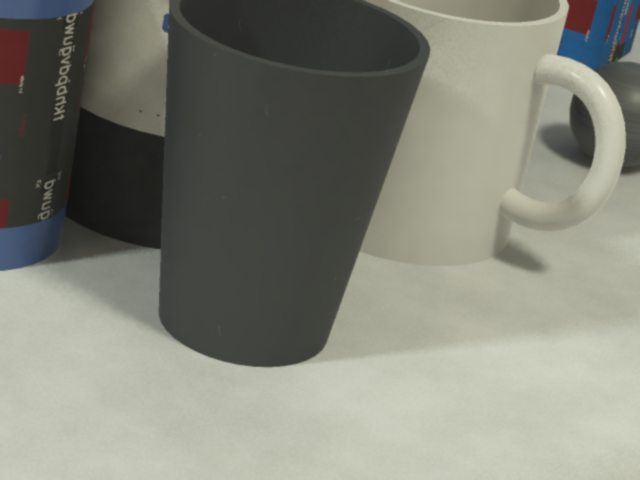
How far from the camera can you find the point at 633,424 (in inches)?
21.01

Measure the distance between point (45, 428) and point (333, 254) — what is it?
0.097 meters

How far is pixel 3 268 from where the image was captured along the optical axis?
0.546 m

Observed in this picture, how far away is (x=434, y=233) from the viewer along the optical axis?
600 mm

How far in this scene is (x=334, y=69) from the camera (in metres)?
0.540

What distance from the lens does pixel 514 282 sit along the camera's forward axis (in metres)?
0.607

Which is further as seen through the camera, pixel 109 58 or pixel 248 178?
pixel 109 58

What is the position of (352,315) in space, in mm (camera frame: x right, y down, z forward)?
(10, 24, 563)

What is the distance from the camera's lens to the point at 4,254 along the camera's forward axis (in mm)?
543

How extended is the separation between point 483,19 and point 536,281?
10.2 cm

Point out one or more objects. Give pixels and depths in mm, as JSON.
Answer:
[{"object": "mug", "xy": [485, 133], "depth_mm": 588}]

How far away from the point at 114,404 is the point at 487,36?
0.177 m

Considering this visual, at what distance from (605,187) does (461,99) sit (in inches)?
2.23

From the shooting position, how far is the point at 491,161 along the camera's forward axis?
1.952 ft

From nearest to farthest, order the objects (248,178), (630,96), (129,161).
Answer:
(248,178) → (129,161) → (630,96)

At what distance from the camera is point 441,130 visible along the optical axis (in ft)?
1.912

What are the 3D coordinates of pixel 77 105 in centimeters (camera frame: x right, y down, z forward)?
(-7.5, -4.2, 54.5)
